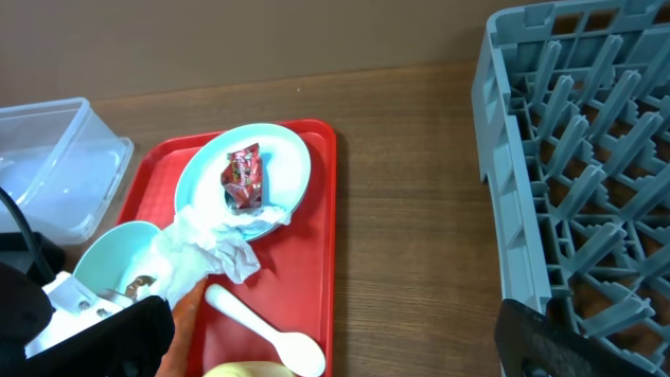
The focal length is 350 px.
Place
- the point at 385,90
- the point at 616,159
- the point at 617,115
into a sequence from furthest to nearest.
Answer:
1. the point at 385,90
2. the point at 617,115
3. the point at 616,159

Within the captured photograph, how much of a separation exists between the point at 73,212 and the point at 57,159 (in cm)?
7.9

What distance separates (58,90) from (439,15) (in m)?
0.694

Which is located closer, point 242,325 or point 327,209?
point 242,325

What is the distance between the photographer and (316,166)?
444 mm

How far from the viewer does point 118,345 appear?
0.237 feet

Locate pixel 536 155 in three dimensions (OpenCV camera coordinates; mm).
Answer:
(216, -36, 369)

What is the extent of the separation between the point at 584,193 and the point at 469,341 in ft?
0.527

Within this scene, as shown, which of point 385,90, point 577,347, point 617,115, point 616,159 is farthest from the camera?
point 385,90

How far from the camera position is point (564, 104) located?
0.340m

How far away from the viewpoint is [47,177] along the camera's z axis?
40.7cm

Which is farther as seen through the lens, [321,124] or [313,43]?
[313,43]

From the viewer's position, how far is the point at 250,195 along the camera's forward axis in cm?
40.7

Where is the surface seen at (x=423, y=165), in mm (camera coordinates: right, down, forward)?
(106, -27, 415)

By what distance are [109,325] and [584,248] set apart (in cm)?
32.8

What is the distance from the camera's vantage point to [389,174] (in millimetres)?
419

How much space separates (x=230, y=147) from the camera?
0.481 m

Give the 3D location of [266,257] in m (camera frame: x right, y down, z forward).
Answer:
(-0.078, 0.079, 0.390)

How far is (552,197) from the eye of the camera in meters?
0.349

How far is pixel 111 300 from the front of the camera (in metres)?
0.253

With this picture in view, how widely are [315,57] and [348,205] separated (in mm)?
253

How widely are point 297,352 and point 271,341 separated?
0.029 m

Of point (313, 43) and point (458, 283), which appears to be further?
point (313, 43)
